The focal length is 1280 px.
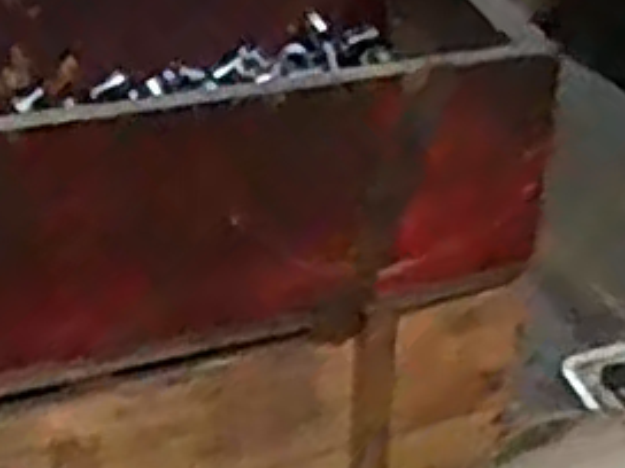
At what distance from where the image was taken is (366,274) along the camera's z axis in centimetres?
70.7

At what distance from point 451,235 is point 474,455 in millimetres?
171

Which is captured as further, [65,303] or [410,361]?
[410,361]

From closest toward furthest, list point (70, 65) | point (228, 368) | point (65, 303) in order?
point (65, 303), point (228, 368), point (70, 65)

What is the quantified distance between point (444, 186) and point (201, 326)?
0.149 m

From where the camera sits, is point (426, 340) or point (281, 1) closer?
point (426, 340)

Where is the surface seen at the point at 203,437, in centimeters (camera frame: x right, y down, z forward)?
(-6.1, 11.3, 73.8)

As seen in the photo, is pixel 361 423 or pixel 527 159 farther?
pixel 361 423

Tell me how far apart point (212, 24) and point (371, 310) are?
0.829ft

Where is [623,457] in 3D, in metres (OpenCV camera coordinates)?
(0.156, 0.112, 0.653)

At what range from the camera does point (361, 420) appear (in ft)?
2.536

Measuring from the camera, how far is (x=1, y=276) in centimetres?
62.6

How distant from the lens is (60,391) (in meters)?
0.682

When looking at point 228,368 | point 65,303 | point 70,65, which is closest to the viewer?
point 65,303

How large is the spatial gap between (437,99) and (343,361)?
0.177 metres

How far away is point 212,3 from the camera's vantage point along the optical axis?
2.803 feet

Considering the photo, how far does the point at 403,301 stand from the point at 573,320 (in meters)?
0.275

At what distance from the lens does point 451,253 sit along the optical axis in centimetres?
71.6

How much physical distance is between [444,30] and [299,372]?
0.253 m

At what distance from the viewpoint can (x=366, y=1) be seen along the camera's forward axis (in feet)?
2.764

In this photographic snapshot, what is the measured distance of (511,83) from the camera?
0.652 m

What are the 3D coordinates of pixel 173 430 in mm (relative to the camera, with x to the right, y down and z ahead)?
(-77, 108, 731)

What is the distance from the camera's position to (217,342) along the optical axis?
2.284 feet
